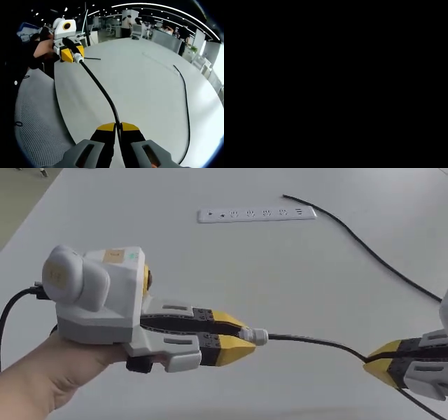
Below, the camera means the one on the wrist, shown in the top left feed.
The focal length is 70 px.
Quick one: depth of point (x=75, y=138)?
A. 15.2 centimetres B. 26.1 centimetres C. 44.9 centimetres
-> A. 15.2 centimetres
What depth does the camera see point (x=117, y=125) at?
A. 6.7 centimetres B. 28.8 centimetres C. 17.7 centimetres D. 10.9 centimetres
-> D. 10.9 centimetres
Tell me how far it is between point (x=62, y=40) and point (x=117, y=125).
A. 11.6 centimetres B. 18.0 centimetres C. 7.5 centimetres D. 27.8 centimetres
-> D. 27.8 centimetres
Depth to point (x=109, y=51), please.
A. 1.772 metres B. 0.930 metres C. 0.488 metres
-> C. 0.488 metres
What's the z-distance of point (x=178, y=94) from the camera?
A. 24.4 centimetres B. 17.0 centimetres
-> A. 24.4 centimetres
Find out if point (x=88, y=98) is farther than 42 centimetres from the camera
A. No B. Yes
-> A. No
